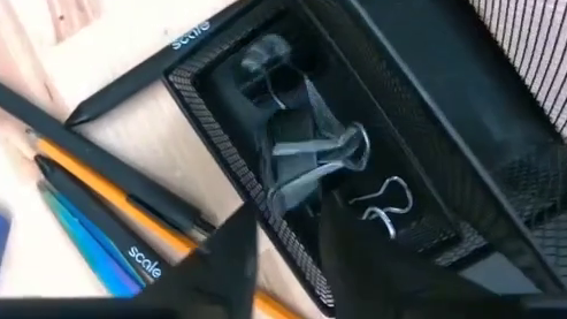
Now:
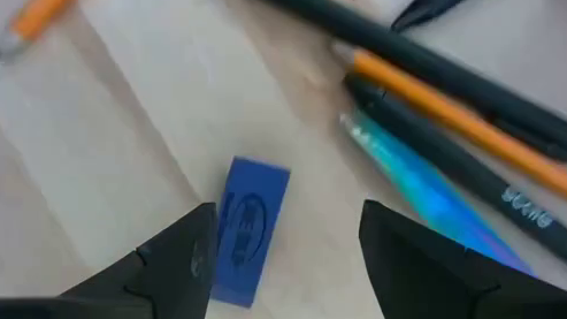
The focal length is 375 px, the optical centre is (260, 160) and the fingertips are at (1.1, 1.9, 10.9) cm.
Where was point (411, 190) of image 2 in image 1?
[80, 239]
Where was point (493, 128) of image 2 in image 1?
[132, 201]
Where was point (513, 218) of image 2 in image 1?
[142, 267]
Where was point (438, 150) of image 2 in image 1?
[90, 214]
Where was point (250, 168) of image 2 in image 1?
out of view
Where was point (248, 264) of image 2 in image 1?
out of view
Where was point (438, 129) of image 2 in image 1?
[94, 198]
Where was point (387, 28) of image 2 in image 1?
[61, 125]
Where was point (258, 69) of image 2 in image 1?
out of view
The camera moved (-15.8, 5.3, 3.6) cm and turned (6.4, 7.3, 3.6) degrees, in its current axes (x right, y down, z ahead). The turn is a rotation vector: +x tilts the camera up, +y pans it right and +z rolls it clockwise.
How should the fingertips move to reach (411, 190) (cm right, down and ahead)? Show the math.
Same point in image 1: (80, 239)
Lens distortion: small
Without the rotation = (80, 239) rotated by (-6.4, -7.3, -3.6) degrees = (17, 306)
Parallax in x = 17 - 411 = -394 px
Pixels from centre = 17 - 260 = -243 px
Depth = (focal length * move right - pixels from centre * move ahead) / parallax = (375 * (-15.8) - (-243) * 3.6) / (-394) = (-5925 - (-874.8)) / (-394) = -5050.2 / (-394) = 12.8 cm
Right of the camera = (x - centre x) * depth / focal length = (411 - 260) * 12.8 / 375 = 5.2 cm
Down from the camera = (y - centre y) * depth / focal length = (190 - 160) * 12.8 / 375 = 1.0 cm
Offset = (right, down, depth) - fingertips = (5.2, 1.0, 12.8) - (1.1, 1.9, 10.9) = (4.1, -0.9, 1.9) cm
Is that point where the fingertips would close? no
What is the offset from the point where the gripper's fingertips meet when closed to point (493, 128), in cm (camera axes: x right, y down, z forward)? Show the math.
Same point in image 1: (132, 201)
Lens distortion: small
Without the rotation = (132, 201) rotated by (-6.4, -7.3, -3.6) degrees = (77, 258)
Parallax in x = 77 - 493 = -416 px
Pixels from centre = 77 - 260 = -183 px
Depth = (focal length * move right - pixels from centre * move ahead) / parallax = (375 * (-15.8) - (-183) * 3.6) / (-416) = (-5925 - (-658.8)) / (-416) = -5266.2 / (-416) = 12.7 cm
Right of the camera = (x - centre x) * depth / focal length = (493 - 260) * 12.7 / 375 = 7.9 cm
Down from the camera = (y - centre y) * depth / focal length = (128 - 160) * 12.7 / 375 = -1.1 cm
Offset = (right, down, depth) - fingertips = (7.9, -1.1, 12.7) - (1.1, 1.9, 10.9) = (6.8, -3.0, 1.8) cm
Is that point where the fingertips would close? no
